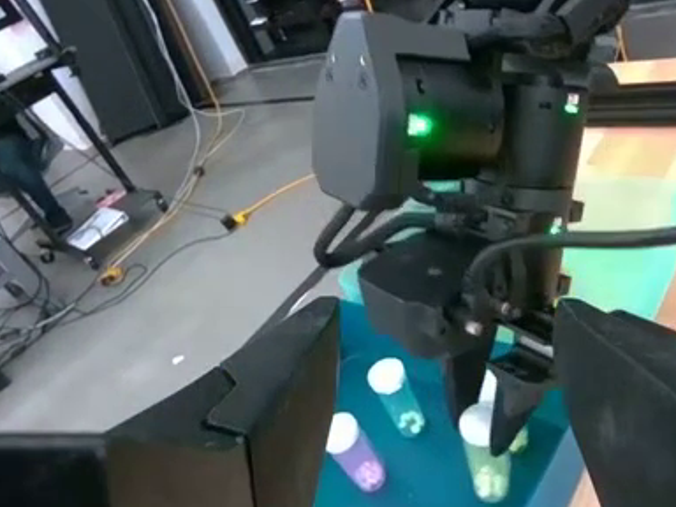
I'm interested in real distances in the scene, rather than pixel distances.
Going straight from the spot at (58, 22) to the spot at (294, 145) covers 2.4 m.
Relative to the camera, the spot at (58, 22) sits at a depth of 4.5 m.
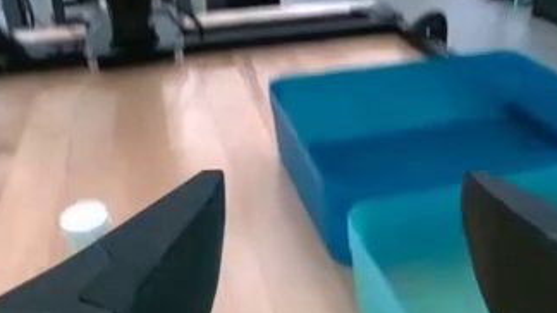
Going straight from the spot at (47, 71) to the spot at (490, 148) covers 0.5 m.
Relative to the camera, the spot at (490, 148) sits at a depth of 0.5 m.
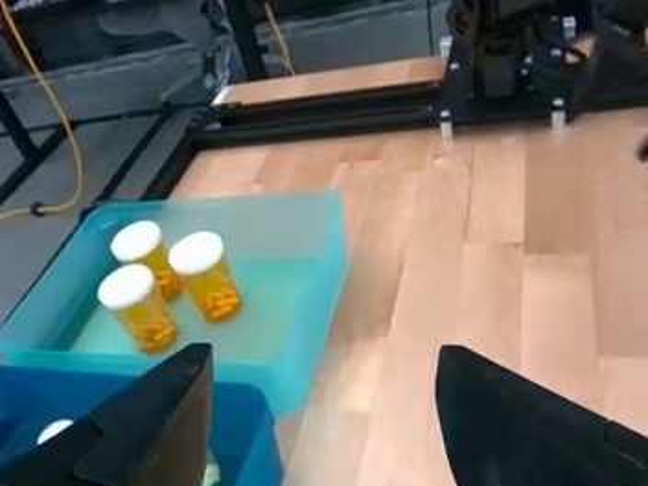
Going straight from the spot at (545, 232) to the spot at (236, 383) covers 0.3 m.
Relative to the camera, the spot at (236, 383) sits at a depth of 0.4 m.
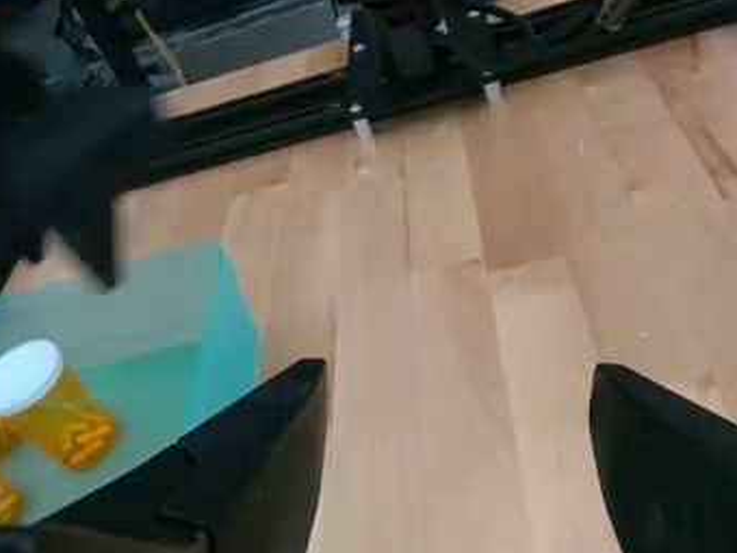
Going straight from the spot at (512, 454) to the spot at (480, 185) covers 0.2 m.
Relative to the camera, the spot at (701, 302) sits at a depth of 0.3 m.
